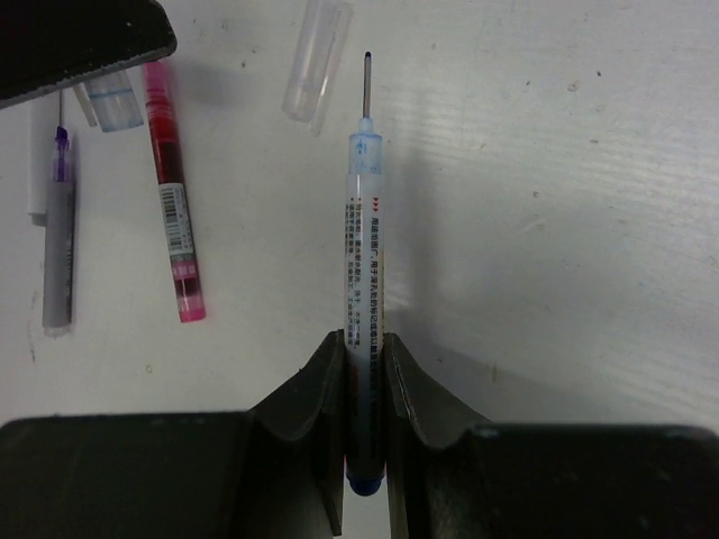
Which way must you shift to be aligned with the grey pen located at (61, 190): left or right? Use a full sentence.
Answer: To reach the grey pen located at (61, 190), the hand has to go left.
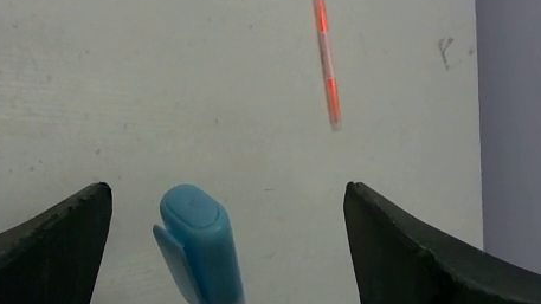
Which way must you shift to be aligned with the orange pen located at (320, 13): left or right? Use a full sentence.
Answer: To reach the orange pen located at (320, 13), the hand has to go right.
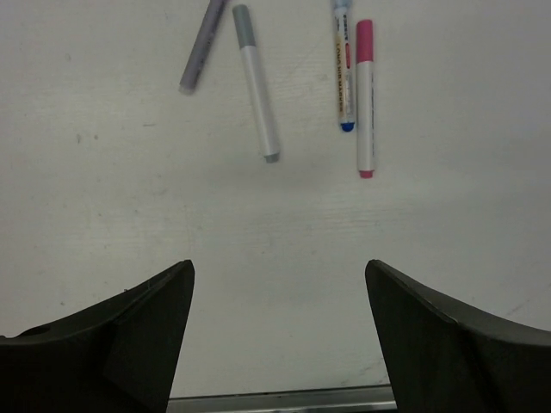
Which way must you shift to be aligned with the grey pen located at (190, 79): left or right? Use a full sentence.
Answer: To reach the grey pen located at (190, 79), the hand has to go left.
